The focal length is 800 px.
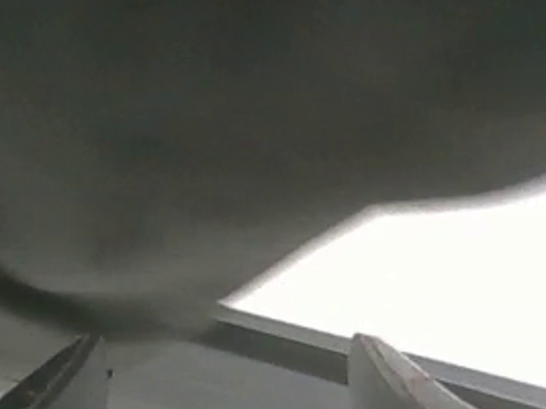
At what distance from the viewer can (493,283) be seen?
0.614 feet

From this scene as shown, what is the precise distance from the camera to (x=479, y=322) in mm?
202

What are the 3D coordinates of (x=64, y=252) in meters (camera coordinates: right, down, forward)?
(-0.042, 0.010, 0.155)

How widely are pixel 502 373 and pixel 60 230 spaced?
134 mm

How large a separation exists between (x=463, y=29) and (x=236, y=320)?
0.501 feet

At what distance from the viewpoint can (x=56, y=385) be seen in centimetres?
10.6

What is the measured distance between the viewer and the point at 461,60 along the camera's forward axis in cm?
11.6

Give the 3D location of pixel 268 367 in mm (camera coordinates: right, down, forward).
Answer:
(-1, 54, 259)

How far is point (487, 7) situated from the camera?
0.110 metres

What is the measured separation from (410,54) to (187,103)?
36 mm

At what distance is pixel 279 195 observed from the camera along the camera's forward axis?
13.8 cm

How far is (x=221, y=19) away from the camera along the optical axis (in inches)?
4.50

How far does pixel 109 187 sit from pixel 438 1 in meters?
0.066

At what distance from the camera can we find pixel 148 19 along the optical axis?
4.59 inches

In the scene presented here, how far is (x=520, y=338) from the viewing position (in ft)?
0.665

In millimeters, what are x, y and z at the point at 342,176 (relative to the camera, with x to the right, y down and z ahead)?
(12, -5, 134)
